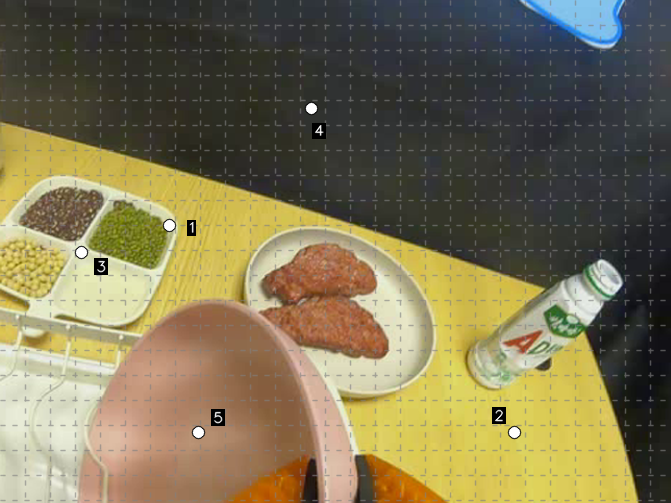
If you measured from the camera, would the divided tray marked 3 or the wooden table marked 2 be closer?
The closer one is the divided tray.
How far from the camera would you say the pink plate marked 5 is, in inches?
That's 8 inches.
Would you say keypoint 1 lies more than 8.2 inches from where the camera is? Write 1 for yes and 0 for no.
1
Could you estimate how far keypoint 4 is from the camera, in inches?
The depth is 20 inches.
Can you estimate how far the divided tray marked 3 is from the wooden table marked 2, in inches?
Straight line: 19 inches.
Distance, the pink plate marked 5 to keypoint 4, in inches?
About 16 inches apart.
